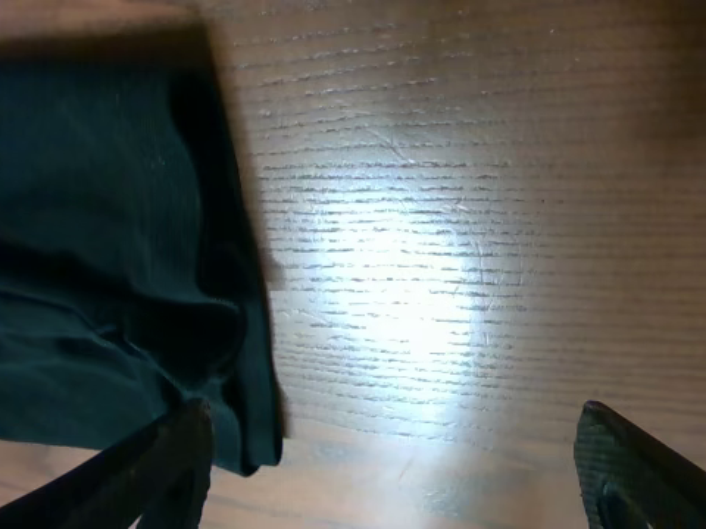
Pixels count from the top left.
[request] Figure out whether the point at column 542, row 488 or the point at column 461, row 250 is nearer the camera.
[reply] the point at column 461, row 250
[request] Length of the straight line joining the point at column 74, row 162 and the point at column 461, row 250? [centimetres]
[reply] 12.9 cm
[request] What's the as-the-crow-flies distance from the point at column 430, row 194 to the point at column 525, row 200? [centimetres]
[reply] 2.9 cm
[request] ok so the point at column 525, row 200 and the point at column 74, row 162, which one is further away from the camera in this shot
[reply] the point at column 74, row 162
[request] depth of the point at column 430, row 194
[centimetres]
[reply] 14.7 cm
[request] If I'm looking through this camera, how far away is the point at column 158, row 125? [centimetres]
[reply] 14.1 cm
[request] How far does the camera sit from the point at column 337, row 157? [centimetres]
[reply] 14.9 cm
